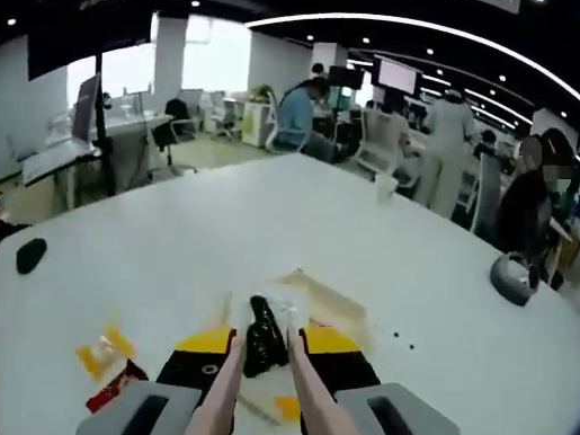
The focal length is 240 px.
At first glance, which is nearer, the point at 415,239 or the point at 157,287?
the point at 157,287

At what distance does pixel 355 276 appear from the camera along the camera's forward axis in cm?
16.9

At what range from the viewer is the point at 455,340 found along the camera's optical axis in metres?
0.131

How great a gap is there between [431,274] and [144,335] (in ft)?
0.722

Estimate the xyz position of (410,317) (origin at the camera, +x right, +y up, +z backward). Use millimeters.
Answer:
(89, -72, -147)

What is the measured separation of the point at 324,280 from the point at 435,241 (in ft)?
0.417

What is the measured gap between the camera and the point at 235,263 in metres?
0.167

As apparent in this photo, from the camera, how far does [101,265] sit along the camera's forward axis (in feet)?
0.478

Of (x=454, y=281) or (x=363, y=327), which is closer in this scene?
(x=363, y=327)

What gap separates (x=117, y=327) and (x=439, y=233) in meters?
0.291

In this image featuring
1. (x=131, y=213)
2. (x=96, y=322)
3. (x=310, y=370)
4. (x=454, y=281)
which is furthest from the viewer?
(x=131, y=213)

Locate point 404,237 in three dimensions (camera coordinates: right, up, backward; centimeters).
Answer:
(10.8, -1.8, -20.5)

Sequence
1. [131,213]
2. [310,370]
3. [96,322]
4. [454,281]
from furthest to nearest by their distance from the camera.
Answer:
1. [131,213]
2. [454,281]
3. [96,322]
4. [310,370]

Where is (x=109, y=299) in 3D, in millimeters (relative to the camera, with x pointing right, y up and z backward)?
(-127, -59, -126)

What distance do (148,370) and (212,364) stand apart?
0.073m

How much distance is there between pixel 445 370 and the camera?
116mm

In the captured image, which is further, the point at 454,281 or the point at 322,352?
the point at 454,281

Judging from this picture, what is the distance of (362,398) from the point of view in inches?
2.06

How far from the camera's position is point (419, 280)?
0.169 metres

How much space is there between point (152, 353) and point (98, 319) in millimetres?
50

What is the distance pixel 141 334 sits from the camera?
0.115 meters

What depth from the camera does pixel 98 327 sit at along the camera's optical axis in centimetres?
10.8

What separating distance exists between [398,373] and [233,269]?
5.34 inches
